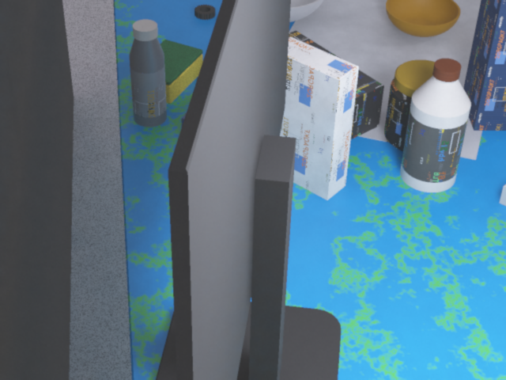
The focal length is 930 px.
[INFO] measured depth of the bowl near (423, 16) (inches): 56.3
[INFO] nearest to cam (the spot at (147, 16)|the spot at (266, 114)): spot at (266, 114)
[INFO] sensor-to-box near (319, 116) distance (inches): 40.6
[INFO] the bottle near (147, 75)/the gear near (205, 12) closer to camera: bottle
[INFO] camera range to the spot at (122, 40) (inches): 53.7
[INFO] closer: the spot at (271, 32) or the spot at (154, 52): spot at (271, 32)
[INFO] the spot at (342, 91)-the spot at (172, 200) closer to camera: spot at (172, 200)
